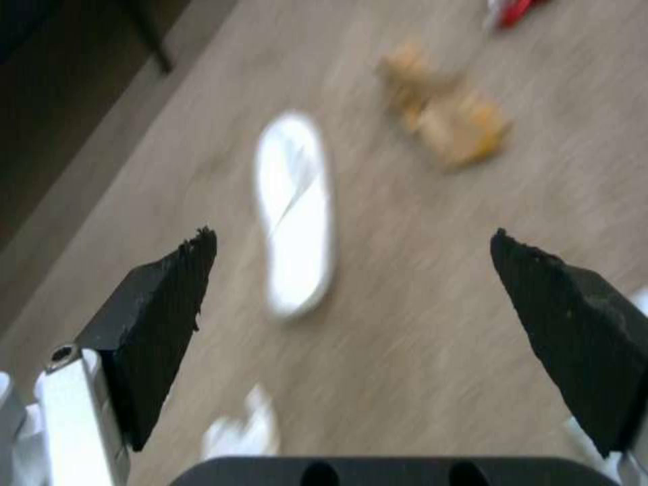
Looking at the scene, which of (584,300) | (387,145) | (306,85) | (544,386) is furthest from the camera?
(306,85)

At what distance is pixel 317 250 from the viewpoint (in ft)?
1.37

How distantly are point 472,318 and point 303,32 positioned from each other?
55.5 centimetres

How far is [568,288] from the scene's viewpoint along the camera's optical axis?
87 mm

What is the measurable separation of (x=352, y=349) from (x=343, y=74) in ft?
1.28

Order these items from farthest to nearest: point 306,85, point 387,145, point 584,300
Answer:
1. point 306,85
2. point 387,145
3. point 584,300

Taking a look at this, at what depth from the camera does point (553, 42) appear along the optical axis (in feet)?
1.67

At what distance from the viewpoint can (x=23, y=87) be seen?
2.198 ft

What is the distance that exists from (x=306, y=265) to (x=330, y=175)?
5.52 inches

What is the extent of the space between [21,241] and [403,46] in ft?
2.54

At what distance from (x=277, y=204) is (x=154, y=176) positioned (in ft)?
0.94

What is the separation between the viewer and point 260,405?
1.244 ft

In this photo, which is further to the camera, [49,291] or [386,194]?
[49,291]

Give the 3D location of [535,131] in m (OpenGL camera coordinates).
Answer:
(0.291, 0.116, -0.448)

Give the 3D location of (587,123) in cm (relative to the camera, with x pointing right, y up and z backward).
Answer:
(35.1, 12.0, -43.4)

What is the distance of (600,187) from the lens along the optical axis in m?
0.39

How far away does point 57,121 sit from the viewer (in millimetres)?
677

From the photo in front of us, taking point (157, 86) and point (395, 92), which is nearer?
point (395, 92)

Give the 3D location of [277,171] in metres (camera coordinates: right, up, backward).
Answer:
(-0.072, 0.083, -0.499)

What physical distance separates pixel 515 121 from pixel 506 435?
0.32 meters

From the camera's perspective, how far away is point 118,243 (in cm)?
55.5

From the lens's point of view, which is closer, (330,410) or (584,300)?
(584,300)

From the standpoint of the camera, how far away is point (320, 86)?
0.60 metres
